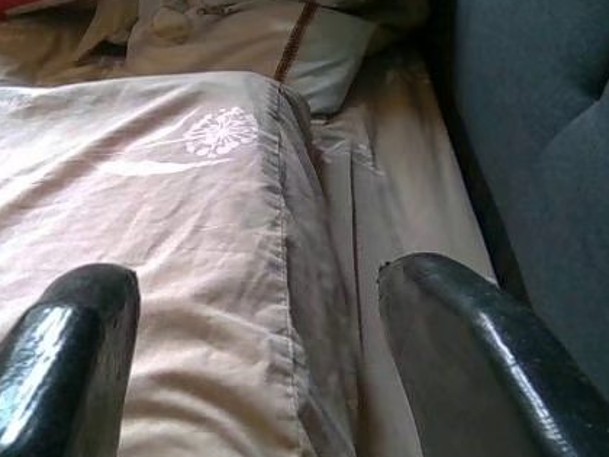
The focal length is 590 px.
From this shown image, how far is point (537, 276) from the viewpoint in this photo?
17.95 inches

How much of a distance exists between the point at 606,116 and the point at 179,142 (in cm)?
29.2

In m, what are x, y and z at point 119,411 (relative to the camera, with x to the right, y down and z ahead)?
(-0.028, 0.028, 0.085)

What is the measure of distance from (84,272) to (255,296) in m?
0.246

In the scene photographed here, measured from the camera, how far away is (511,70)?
525 millimetres

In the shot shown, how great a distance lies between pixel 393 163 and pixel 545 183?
0.747ft

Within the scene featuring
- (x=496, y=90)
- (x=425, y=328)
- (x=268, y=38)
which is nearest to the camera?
(x=425, y=328)

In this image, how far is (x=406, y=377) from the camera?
0.099 metres

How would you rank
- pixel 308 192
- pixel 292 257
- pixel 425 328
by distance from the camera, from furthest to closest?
pixel 308 192, pixel 292 257, pixel 425 328

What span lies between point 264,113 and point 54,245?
20.0cm

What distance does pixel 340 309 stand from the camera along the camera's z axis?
413mm

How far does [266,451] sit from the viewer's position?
10.33 inches

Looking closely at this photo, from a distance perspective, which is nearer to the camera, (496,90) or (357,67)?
(496,90)

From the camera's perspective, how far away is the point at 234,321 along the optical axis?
0.313 meters

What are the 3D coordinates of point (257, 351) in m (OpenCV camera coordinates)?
(-0.025, 0.065, 0.300)

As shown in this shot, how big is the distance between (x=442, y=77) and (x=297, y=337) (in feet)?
1.660

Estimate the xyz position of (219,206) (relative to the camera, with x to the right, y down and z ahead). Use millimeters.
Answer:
(-58, -14, 387)

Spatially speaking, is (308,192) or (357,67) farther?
(357,67)

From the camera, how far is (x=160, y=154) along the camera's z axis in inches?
17.40

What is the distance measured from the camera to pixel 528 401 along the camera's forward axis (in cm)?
6.3

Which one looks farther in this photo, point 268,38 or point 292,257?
point 268,38

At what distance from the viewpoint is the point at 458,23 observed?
68.0cm
